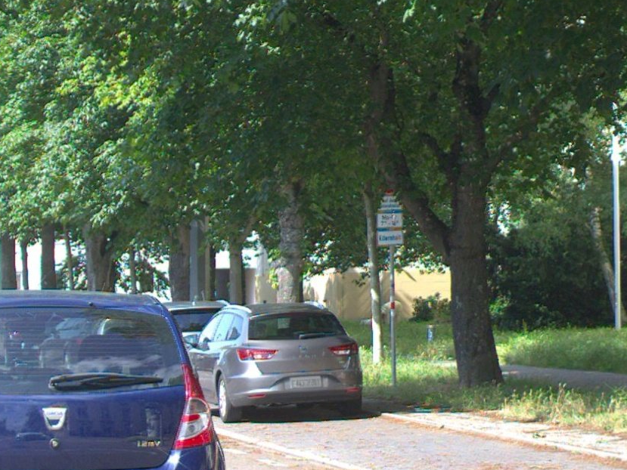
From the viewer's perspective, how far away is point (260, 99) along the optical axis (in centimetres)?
3356

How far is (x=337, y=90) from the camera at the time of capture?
3578 centimetres

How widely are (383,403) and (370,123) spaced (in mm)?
4542

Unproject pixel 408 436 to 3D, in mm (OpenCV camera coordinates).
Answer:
(1010, 2118, 27413)

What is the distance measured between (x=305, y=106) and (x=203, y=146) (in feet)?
5.05

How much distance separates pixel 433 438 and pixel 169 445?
1532 cm

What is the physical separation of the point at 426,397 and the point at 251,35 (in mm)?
6351

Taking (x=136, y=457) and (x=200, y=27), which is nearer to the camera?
(x=136, y=457)

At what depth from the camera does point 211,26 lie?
34475 mm

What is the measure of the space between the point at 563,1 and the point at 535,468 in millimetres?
6953

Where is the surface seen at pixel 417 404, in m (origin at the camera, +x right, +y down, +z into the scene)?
(1.34, 2.18, 33.48)

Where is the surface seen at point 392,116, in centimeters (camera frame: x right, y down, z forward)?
(108, -159, 3521)

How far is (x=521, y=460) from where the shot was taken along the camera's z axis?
22976 millimetres

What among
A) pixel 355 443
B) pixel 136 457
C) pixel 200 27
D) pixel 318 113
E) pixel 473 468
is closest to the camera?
pixel 136 457

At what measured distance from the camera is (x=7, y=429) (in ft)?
38.0

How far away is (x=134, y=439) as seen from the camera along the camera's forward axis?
11.6 metres

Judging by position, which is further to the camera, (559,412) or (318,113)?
(318,113)

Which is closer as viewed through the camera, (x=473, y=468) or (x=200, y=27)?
(x=473, y=468)

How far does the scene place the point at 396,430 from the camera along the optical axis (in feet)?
93.6

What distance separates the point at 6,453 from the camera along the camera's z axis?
455 inches

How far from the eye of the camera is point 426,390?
3522 centimetres

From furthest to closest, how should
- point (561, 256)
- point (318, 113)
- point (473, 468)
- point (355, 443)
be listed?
point (561, 256), point (318, 113), point (355, 443), point (473, 468)

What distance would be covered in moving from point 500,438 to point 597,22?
628 cm
